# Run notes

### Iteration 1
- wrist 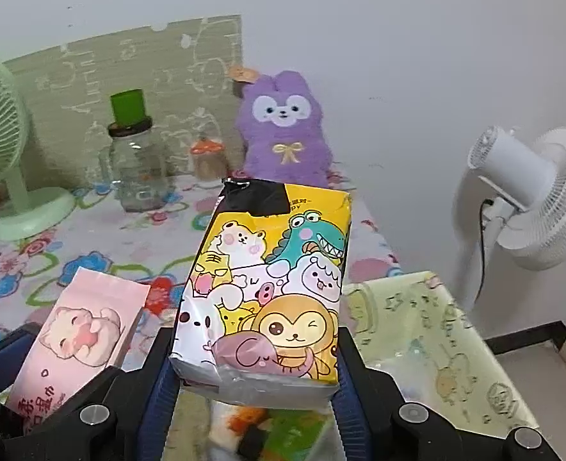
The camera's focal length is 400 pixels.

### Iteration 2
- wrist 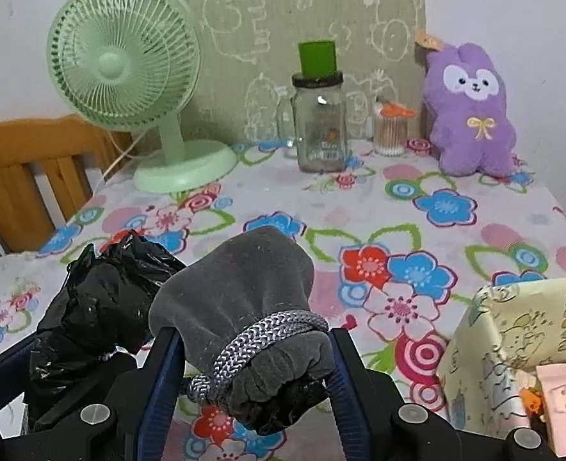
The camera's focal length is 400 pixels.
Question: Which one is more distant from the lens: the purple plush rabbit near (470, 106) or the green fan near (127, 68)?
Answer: The purple plush rabbit.

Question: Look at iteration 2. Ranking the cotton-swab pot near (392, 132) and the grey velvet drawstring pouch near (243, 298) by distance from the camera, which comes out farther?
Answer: The cotton-swab pot.

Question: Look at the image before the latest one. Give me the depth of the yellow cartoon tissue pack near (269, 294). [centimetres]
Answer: 10.8 cm.

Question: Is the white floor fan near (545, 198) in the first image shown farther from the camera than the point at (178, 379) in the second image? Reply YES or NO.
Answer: YES.

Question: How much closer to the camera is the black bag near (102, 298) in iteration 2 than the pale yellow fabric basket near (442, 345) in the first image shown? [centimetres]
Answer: 11.7 cm.

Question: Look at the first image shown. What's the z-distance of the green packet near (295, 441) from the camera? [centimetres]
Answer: 22.8 cm.

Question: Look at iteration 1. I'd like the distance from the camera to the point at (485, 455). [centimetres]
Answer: 6.6 cm.

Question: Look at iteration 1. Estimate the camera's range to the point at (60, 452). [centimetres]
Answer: 5.8 cm.

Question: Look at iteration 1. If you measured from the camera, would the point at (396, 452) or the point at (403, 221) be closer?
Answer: The point at (396, 452).

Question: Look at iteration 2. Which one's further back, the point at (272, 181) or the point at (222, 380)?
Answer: The point at (272, 181).

